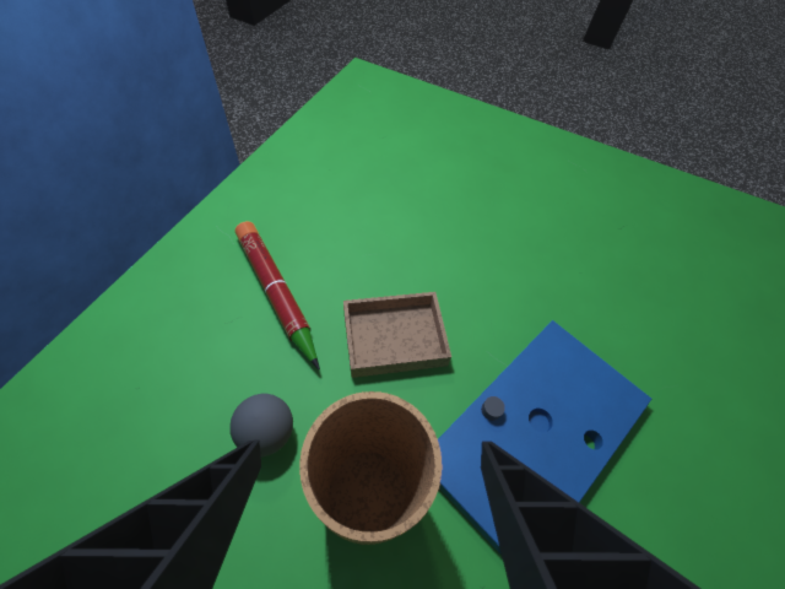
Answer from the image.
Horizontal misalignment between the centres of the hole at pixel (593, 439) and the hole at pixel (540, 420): 3.5 centimetres
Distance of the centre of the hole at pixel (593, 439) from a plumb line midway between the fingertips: 15.3 centimetres
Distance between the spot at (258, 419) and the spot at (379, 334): 10.9 centimetres
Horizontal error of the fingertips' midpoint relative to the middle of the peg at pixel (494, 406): 9.9 centimetres
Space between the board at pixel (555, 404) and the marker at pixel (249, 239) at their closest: 9.0 centimetres
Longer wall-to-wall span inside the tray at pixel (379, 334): 6.6 centimetres
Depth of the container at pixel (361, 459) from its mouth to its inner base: 9.2 centimetres
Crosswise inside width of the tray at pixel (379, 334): 4.9 centimetres
